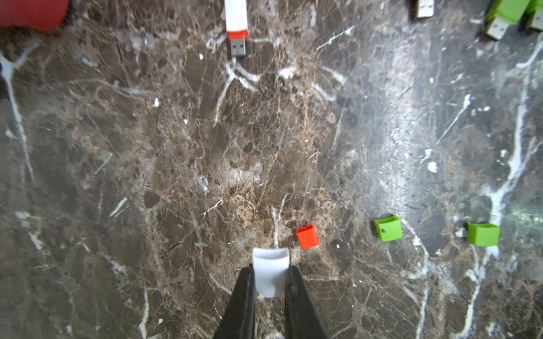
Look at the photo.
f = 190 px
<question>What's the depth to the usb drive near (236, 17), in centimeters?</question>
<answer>16 centimeters</answer>
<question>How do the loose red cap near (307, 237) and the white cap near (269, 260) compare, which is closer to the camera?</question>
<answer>the white cap</answer>
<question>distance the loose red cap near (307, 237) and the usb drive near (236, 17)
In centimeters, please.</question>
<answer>19 centimeters</answer>
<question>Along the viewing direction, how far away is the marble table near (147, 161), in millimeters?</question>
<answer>182 millimeters</answer>
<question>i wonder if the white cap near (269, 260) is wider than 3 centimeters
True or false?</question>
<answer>false</answer>
